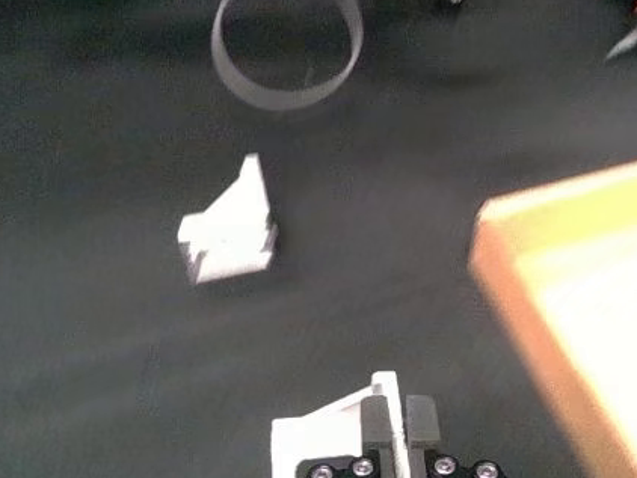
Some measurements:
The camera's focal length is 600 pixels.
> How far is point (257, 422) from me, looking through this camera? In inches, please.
9.8
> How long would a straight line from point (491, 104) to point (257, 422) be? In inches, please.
9.6
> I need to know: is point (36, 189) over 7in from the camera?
Yes
